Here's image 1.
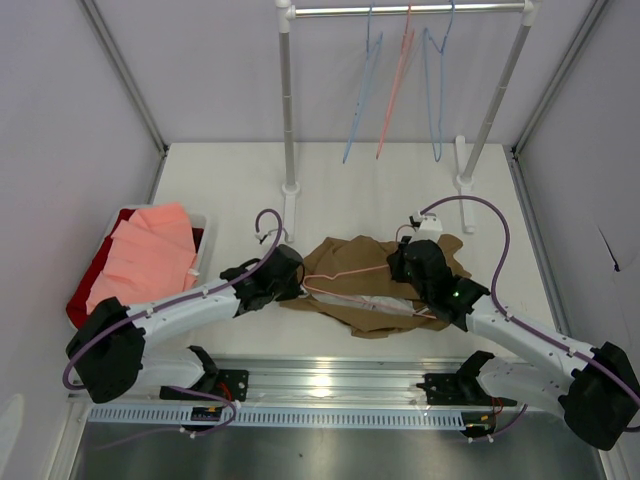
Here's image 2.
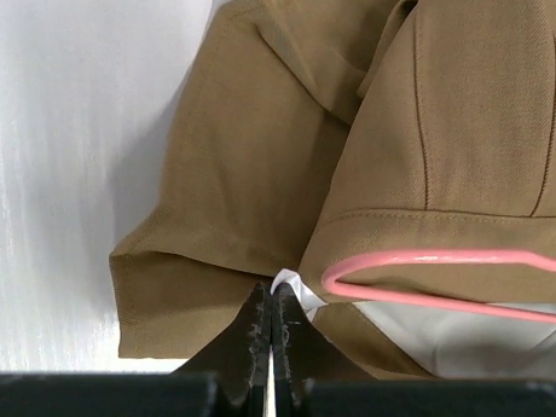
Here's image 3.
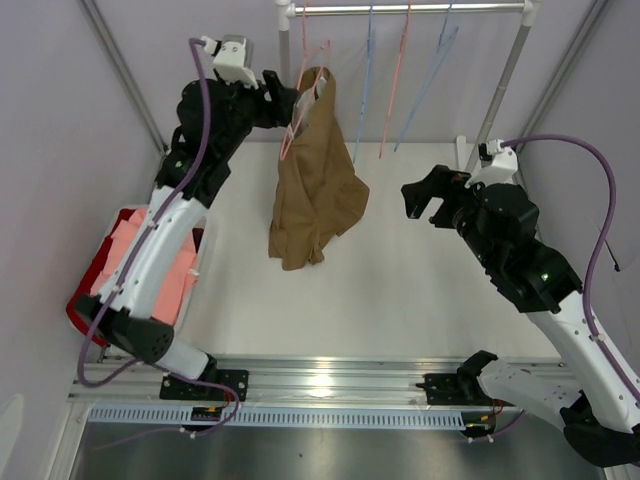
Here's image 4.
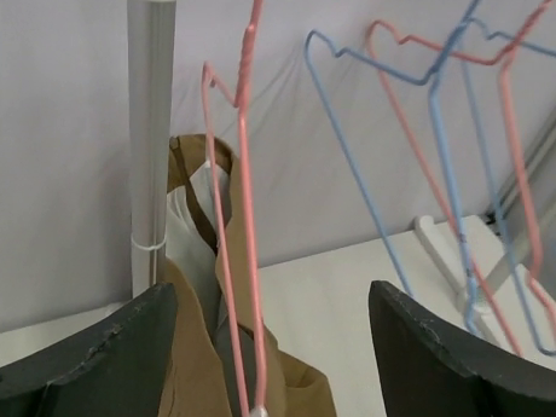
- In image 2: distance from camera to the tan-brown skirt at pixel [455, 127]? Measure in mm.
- 147 millimeters
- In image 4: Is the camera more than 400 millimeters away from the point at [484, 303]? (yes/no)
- yes
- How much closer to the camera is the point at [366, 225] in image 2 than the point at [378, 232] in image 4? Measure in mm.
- 695 millimeters
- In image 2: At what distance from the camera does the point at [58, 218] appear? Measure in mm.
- 163 millimeters
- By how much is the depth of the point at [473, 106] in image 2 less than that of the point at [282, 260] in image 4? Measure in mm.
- 624 millimeters
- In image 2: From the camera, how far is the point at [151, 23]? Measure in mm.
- 163 millimeters
